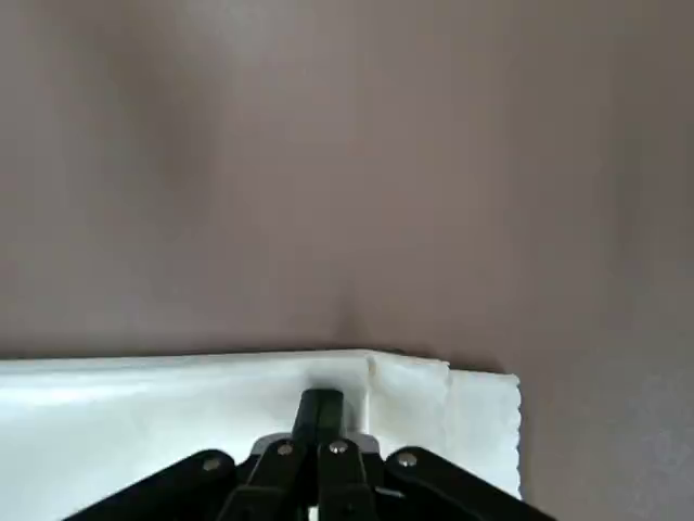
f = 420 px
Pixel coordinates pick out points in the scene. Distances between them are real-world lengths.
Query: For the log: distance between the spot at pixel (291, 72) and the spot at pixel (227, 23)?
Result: 36 mm
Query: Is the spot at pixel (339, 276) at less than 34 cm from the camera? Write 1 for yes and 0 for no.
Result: 1
